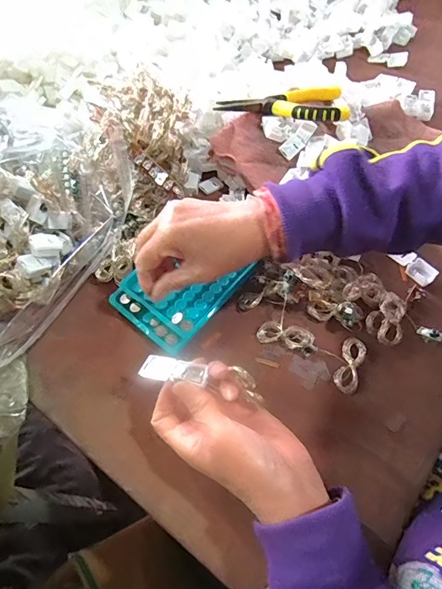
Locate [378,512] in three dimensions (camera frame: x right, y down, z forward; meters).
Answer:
(0.122, 0.168, 0.305)

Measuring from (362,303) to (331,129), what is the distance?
0.24 metres

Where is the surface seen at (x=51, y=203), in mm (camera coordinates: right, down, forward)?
(-175, -93, 405)

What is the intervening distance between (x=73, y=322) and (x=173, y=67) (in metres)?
0.41

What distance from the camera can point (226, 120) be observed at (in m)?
0.51

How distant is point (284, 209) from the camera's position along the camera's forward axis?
295mm

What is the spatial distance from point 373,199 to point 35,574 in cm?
76.8

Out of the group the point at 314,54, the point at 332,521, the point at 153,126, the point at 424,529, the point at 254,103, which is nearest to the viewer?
the point at 332,521

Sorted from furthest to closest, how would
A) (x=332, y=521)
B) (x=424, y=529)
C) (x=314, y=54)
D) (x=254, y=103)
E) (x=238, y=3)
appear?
1. (x=238, y=3)
2. (x=314, y=54)
3. (x=254, y=103)
4. (x=424, y=529)
5. (x=332, y=521)

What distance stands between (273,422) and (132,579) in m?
0.38

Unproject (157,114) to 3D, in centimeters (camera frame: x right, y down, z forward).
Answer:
(-6.9, -19.6, 43.1)

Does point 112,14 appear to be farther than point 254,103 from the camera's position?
Yes

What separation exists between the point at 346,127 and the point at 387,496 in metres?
0.41

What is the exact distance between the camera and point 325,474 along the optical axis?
0.32 meters

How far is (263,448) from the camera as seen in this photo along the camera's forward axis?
266mm

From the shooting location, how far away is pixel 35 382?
377mm

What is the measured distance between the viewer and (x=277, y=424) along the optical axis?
0.30 m

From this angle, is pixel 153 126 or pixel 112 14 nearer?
pixel 153 126

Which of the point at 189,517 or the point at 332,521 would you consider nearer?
the point at 332,521

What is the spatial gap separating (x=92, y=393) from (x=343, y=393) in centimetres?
23.0

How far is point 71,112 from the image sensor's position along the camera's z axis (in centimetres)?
54.0

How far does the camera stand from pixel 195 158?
0.51 metres

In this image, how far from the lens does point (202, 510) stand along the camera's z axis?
1.042 feet
